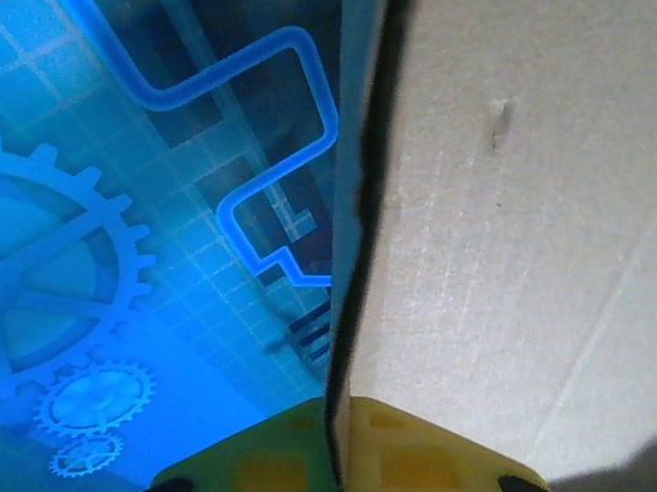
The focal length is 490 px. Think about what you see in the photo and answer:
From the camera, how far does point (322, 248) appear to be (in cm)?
57.9

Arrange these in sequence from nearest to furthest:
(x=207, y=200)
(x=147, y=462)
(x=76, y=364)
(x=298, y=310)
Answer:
(x=207, y=200), (x=76, y=364), (x=298, y=310), (x=147, y=462)

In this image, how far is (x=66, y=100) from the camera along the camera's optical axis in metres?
0.35

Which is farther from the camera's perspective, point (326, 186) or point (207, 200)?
point (326, 186)

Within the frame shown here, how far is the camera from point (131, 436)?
623mm

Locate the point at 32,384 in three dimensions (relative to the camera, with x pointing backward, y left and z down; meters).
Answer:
(-0.495, 0.297, 0.139)

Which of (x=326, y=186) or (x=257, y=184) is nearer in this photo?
(x=257, y=184)

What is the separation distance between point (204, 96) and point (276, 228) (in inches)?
6.64

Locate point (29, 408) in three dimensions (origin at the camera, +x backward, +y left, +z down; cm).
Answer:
(-51.3, 31.0, 16.8)

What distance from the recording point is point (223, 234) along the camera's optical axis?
0.50m

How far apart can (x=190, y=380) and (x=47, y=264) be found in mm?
251

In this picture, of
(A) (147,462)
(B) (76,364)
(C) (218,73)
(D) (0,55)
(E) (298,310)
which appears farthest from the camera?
(A) (147,462)

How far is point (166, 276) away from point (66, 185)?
138 mm

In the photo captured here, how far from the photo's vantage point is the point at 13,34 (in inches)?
12.31

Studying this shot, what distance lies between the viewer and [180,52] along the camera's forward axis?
368mm

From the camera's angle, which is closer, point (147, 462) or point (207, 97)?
point (207, 97)

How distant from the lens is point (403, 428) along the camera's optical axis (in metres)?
0.08

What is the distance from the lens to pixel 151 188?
1.400ft

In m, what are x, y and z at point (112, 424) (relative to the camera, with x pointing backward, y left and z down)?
(-0.592, 0.258, 0.214)

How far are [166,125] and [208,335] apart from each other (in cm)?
27.0

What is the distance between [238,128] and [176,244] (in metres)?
0.13

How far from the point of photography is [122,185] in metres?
0.41

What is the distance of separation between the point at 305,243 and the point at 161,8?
0.29 metres
